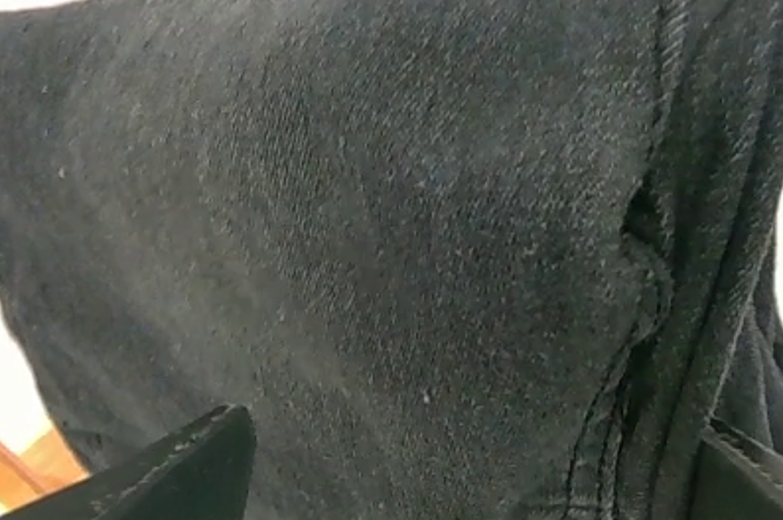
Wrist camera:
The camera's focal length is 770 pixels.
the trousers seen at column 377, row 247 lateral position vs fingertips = 1.1 centimeters left
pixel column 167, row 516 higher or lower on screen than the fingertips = lower
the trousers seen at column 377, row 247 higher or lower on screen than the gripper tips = higher
